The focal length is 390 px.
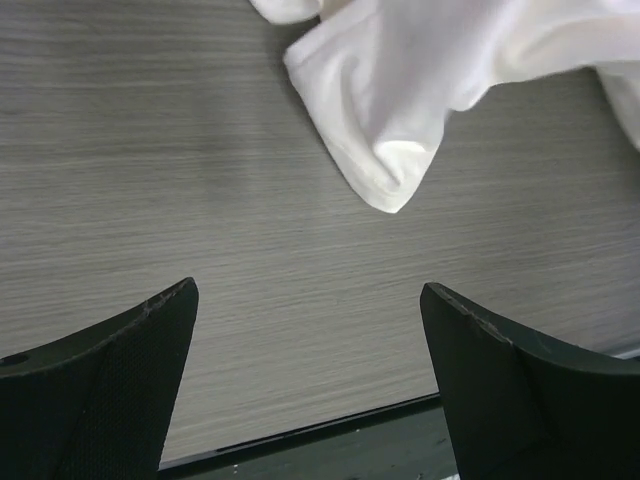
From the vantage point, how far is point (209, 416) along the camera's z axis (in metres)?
0.286

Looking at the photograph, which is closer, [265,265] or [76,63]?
[76,63]

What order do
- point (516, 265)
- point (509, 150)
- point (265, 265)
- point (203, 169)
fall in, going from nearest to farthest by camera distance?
point (203, 169)
point (265, 265)
point (509, 150)
point (516, 265)

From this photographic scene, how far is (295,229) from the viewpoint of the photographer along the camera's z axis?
252 millimetres

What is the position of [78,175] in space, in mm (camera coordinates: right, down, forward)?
(-124, -34, 199)

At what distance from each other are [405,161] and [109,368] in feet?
0.667

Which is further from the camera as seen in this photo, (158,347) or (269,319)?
(269,319)

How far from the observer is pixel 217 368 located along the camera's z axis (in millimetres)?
272

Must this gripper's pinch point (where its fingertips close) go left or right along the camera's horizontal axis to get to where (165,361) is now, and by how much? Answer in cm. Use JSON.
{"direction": "left", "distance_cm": 4.3}

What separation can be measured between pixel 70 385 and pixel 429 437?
0.384 meters

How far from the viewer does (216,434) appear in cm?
29.4

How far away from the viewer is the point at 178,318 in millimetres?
127

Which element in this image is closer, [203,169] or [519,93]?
[203,169]

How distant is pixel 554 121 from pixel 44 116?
0.324 metres

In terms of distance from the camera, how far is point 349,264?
276 mm

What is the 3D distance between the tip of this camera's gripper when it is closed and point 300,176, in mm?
108

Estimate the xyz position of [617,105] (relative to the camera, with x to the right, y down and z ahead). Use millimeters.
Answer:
(232, -107, 304)

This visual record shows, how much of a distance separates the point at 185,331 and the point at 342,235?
14.8 cm

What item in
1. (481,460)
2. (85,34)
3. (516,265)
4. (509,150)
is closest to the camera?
(481,460)

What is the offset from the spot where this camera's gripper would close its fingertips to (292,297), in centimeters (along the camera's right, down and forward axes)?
(-1.6, 2.0, 12.1)

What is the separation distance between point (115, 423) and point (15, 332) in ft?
0.594

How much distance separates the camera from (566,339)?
0.403 m

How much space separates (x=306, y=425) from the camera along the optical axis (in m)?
0.323

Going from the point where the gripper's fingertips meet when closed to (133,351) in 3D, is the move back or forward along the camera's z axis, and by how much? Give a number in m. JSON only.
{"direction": "back", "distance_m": 0.054}

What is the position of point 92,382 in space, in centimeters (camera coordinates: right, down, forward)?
(-4.6, 2.8, 7.8)

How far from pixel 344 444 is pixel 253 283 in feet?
0.615

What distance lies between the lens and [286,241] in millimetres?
253
